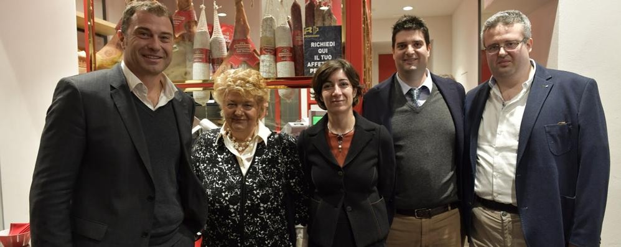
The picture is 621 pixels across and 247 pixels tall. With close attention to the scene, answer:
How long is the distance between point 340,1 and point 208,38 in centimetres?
81

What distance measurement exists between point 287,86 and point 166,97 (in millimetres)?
778

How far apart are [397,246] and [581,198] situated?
88 cm

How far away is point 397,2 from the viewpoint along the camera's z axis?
275 inches

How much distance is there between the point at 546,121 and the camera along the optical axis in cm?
176

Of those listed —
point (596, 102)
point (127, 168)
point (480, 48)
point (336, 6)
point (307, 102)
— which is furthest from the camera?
point (480, 48)

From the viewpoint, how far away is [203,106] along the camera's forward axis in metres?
2.39

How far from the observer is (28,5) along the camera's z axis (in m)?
2.66

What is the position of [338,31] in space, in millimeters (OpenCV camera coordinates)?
(150, -489, 2006)

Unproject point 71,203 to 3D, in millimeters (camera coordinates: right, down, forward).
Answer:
(-823, 274, 1299)

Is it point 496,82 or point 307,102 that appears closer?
point 496,82

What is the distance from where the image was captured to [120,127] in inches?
50.9

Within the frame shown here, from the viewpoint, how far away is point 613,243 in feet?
8.58

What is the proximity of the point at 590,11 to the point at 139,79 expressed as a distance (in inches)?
110

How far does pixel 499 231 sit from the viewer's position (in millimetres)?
1863

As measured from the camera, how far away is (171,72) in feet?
7.53

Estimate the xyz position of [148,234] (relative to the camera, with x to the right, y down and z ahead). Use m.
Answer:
(-0.59, 0.40, 1.36)

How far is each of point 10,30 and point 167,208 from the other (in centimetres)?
217

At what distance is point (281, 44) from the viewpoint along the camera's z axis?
211 centimetres

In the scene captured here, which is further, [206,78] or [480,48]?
[480,48]

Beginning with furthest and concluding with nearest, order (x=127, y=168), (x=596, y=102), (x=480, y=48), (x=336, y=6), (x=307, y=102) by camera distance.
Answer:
1. (x=480, y=48)
2. (x=307, y=102)
3. (x=336, y=6)
4. (x=596, y=102)
5. (x=127, y=168)

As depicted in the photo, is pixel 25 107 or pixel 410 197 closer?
pixel 410 197

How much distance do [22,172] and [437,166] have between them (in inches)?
113
